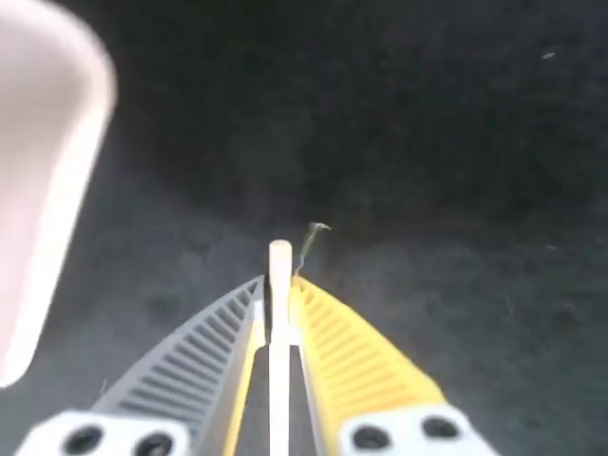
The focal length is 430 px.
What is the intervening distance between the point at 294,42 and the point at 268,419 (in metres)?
0.141

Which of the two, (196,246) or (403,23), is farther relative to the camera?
(196,246)

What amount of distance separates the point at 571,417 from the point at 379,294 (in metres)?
0.097

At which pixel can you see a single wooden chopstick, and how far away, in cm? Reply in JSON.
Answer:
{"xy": [278, 261], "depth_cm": 12.7}

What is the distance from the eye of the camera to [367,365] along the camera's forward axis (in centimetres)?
9.4

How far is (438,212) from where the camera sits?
13.7 centimetres

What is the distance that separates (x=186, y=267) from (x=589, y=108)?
0.133 meters

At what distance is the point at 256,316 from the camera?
0.115m

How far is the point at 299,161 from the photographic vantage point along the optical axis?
5.18 inches

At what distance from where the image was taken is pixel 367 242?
5.60 inches

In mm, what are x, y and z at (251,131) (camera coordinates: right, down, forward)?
(-13, -27, 128)

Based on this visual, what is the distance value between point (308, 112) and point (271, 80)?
0.045 ft

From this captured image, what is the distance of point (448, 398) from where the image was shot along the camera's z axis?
0.552ft

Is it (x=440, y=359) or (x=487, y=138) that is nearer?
(x=487, y=138)

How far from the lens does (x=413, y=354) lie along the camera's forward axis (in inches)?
6.33

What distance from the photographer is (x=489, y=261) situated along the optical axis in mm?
144

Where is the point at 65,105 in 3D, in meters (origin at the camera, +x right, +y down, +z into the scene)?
(-0.066, -0.034, 0.126)
